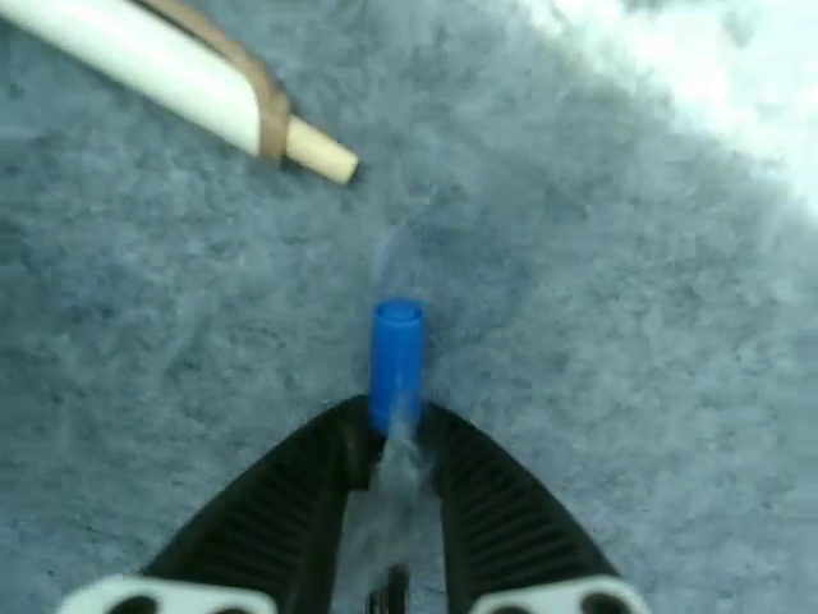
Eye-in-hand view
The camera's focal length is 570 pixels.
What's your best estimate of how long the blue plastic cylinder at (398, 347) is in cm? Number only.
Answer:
2.2
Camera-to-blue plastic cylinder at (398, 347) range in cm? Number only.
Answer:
10.8
